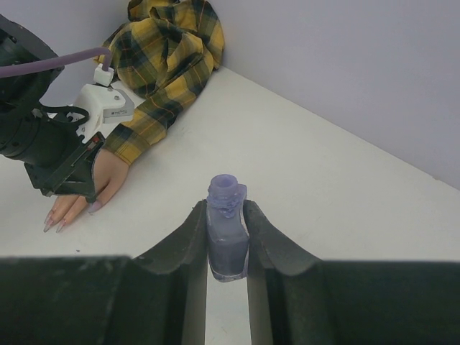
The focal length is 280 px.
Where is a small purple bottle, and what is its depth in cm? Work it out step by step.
Pixel: (227, 230)
Endpoints: (225, 174), (230, 280)
Size in the image = sqrt((230 - 225)**2 + (280 - 174)**2) = 106 px
True size ~ 4.7 cm
Depth = focal length * true size / size in the image = 280 * 4.7 / 106 = 12.4 cm
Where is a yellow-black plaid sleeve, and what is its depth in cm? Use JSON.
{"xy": [167, 52], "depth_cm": 63.1}
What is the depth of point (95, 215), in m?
0.47
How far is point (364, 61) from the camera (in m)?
0.46
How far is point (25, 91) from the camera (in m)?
0.26
